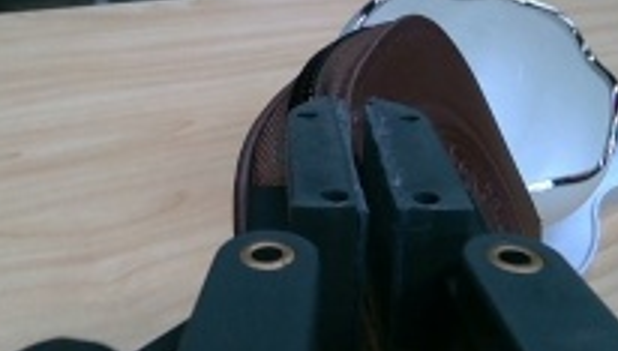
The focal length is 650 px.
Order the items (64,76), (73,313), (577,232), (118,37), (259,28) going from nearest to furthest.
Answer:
(73,313), (577,232), (64,76), (118,37), (259,28)

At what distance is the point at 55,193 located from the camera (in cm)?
32.8

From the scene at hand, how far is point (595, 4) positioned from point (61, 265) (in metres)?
0.551

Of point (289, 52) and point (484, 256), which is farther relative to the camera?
point (289, 52)

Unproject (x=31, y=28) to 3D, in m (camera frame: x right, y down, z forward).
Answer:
(-0.202, -0.107, 0.460)

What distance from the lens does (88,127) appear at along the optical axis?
37.4cm

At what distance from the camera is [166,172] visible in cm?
35.3

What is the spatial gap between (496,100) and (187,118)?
18.0 cm

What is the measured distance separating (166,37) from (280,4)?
0.378 ft

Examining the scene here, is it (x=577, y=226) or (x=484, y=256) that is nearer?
(x=484, y=256)

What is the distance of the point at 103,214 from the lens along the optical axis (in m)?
0.321

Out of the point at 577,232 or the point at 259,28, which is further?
the point at 259,28

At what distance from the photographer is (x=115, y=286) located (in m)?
0.288

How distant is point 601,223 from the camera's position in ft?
1.194

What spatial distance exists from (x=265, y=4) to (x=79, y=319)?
1.118 feet

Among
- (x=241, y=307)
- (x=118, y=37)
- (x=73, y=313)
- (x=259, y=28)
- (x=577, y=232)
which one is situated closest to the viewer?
(x=241, y=307)

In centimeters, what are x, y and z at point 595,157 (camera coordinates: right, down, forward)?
(12.5, -0.8, 28.8)

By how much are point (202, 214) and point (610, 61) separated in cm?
37.5

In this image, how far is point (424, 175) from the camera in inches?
3.43

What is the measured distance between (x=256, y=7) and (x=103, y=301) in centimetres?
32.1

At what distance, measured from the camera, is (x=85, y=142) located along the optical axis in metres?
0.364

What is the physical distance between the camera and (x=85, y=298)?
0.921 ft

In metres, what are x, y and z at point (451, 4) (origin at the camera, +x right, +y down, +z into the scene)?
(0.067, -0.081, 0.303)
